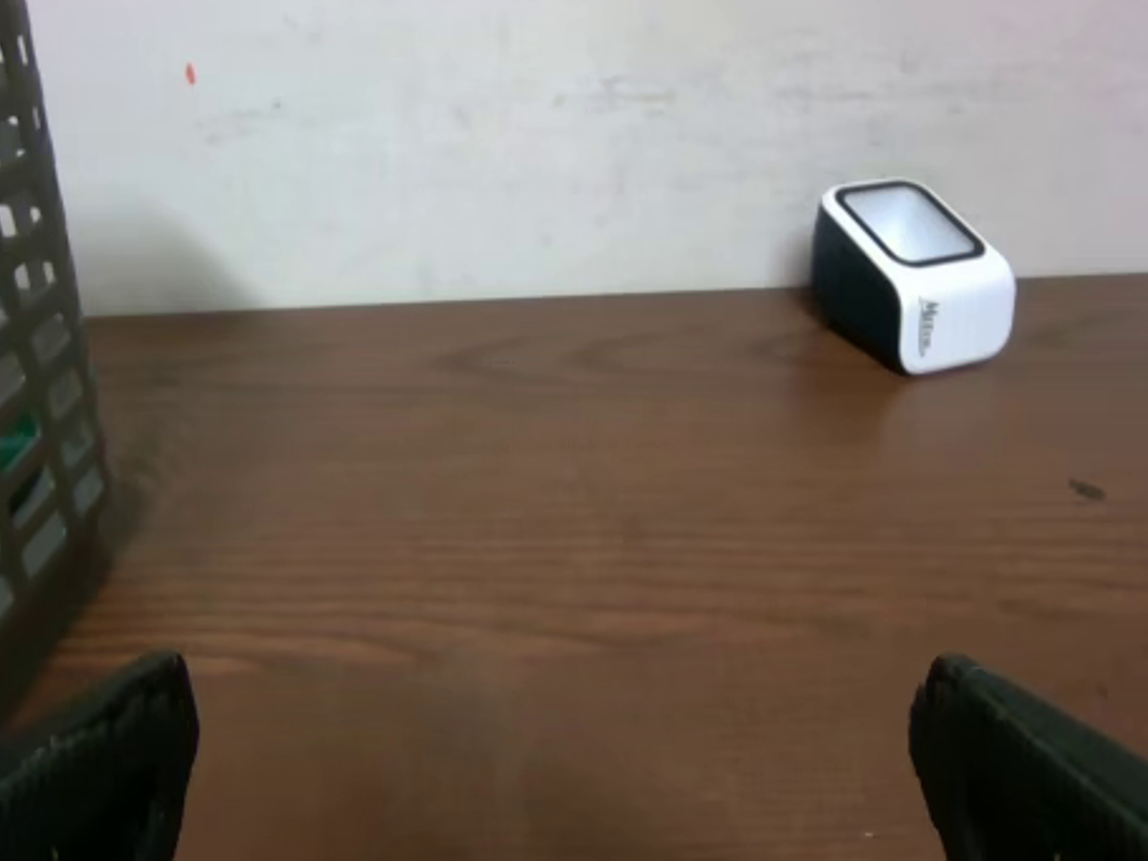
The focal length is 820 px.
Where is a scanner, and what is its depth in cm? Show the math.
Position in the image: (914, 273)
Edges: (818, 205), (991, 357)
Apparent size = √((991 − 818)² + (357 − 205)²) = 230 px
Physical size ≈ 14.0 cm
Depth = focal length × physical size / apparent size = 820 × 14.0 / 230 = 49.9 cm
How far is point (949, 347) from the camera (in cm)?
48.8
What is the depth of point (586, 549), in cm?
36.9
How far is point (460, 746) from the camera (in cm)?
28.2
